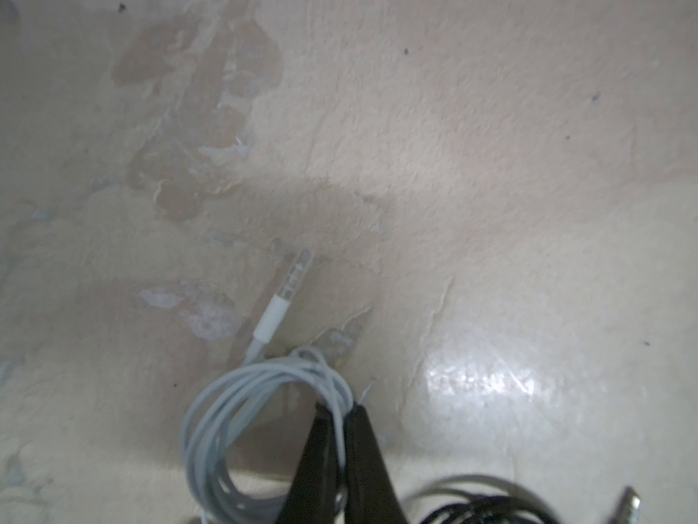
Is the spot at (x=287, y=50) nearer to the point the photo was taken from than the spot at (x=5, y=479)? Format: JSON
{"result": true}

Range to the white coil at (x=219, y=408) (inches)? Format: JSON
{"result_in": 3}

what is distance between the spot at (x=523, y=81) and the white coil at (x=219, y=408)
Answer in inches. Format: JSON
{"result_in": 5}

